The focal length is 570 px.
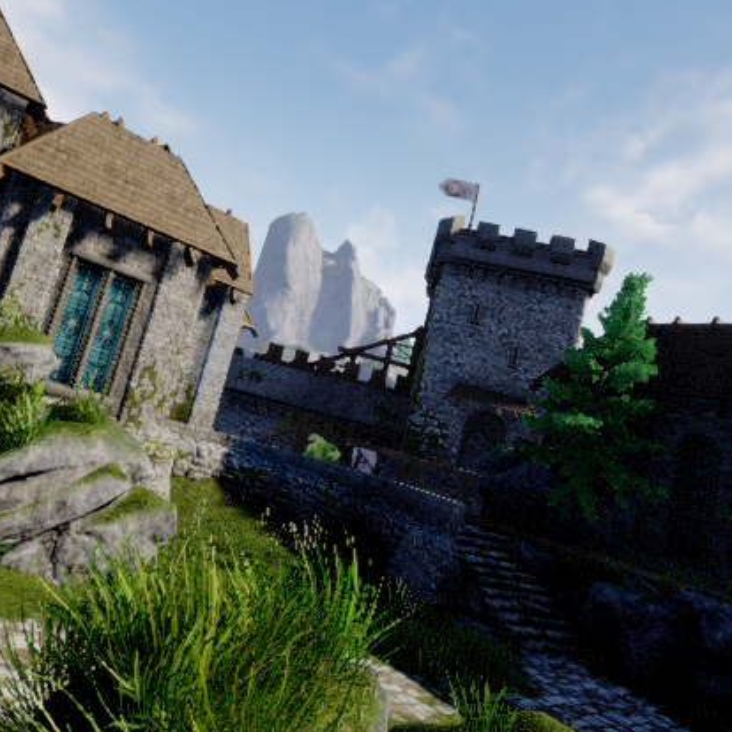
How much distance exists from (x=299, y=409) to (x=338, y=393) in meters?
3.10

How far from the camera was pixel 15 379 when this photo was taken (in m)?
9.13

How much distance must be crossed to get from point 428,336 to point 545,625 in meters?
27.5

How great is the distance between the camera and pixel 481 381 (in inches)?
1582

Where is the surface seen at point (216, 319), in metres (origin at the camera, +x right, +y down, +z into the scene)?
(-5.68, -1.79, 20.69)

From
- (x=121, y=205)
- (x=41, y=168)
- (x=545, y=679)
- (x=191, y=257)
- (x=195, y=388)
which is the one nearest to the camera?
(x=545, y=679)

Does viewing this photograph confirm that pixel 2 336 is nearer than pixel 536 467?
Yes

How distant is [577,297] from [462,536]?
29.2 meters

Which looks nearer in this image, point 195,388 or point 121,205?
point 121,205

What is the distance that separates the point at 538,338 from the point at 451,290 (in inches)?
262

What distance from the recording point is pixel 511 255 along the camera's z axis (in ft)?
134

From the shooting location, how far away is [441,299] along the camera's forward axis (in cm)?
4105

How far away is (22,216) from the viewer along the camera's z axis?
1351 centimetres

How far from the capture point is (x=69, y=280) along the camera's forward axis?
14.5 metres

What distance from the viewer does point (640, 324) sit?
20.7 metres

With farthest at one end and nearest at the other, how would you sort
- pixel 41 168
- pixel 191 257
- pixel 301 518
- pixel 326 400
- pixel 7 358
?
1. pixel 326 400
2. pixel 301 518
3. pixel 191 257
4. pixel 41 168
5. pixel 7 358

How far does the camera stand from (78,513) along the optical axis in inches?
325

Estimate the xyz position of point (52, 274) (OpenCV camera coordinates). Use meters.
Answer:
(-8.33, -2.42, 13.96)

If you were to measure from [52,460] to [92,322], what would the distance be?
7.90 metres

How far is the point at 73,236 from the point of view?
14.4 meters

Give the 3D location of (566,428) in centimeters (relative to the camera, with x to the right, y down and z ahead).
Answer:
(654, 203, 2002)

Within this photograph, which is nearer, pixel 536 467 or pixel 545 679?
pixel 545 679

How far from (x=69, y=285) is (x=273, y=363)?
28367mm
